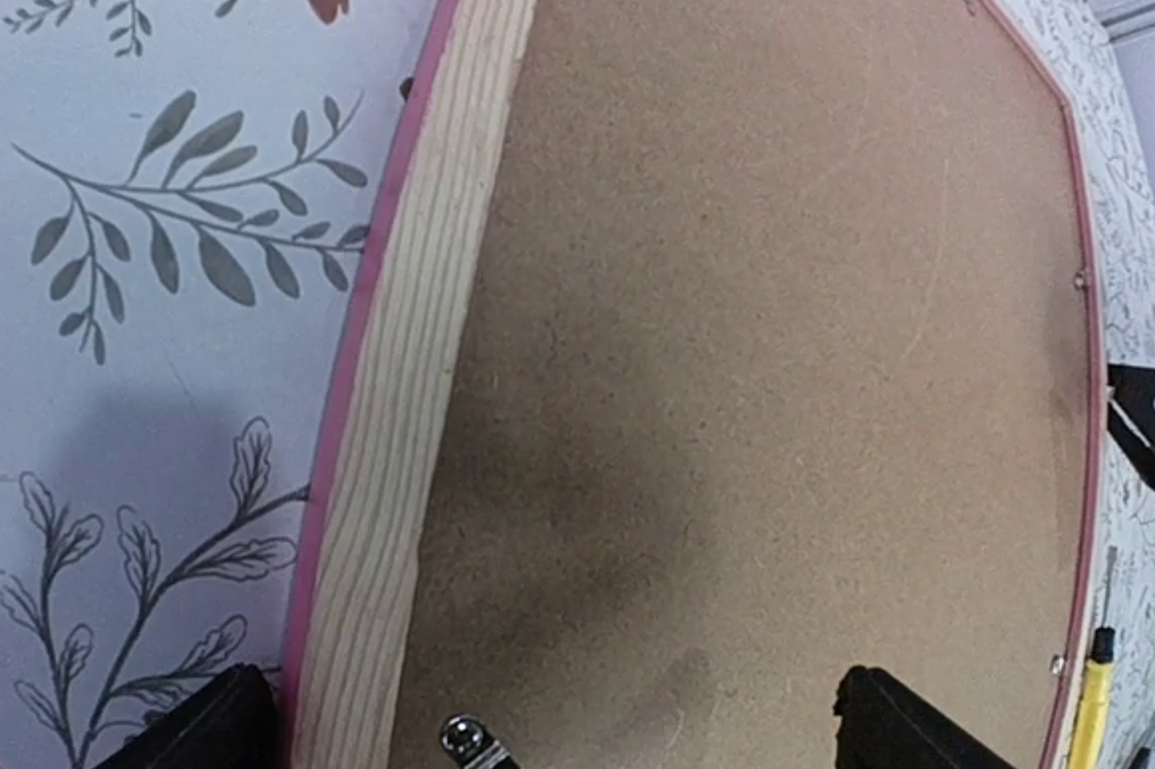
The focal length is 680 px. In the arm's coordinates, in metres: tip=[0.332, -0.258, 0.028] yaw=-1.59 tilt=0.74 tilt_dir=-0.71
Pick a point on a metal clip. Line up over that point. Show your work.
Metal clip: at (482, 756)
Going straight down, the gripper lands at: (496, 677)
Offset right in the picture ≈ -0.003 m
Offset up in the picture ≈ -0.015 m
Picture right, in the arm's axes = (cos(yaw), sin(yaw)) = (cos(-1.59), sin(-1.59)) = (-0.019, -1.000)
Picture up, in the arm's axes = (-sin(yaw), cos(yaw)) = (1.000, -0.019)
Move = offset right · picture right + offset up · picture up = -0.003 · (-0.019, -1.000) + (-0.015) · (1.000, -0.019) = (-0.015, 0.003) m
Target = tip + move = (0.332, -0.258) + (-0.015, 0.003) = (0.317, -0.255) m
Length of the move = √((-0.015)² + 0.003²) = 0.015 m
Lined up to begin with (within 0.02 m)? 0.015 < 0.02, so yes
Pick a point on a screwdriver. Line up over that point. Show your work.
Screwdriver: at (1096, 692)
Going straight down, the gripper lands at: (496, 677)
Offset right in the picture ≈ 0.361 m
Offset up in the picture ≈ -0.110 m
Picture right, in the arm's axes = (cos(yaw), sin(yaw)) = (cos(-1.59), sin(-1.59)) = (-0.019, -1.000)
Picture up, in the arm's axes = (-sin(yaw), cos(yaw)) = (1.000, -0.019)
Move = offset right · picture right + offset up · picture up = 0.361 · (-0.019, -1.000) + (-0.110) · (1.000, -0.019) = (-0.117, -0.359) m
Target = tip + move = (0.332, -0.258) + (-0.117, -0.359) = (0.215, -0.617) m
Length of the move = √((-0.117)² + (-0.359)²) = 0.378 m
Lined up to begin with (within 0.02 m)? 0.378 ≥ 0.02, so no
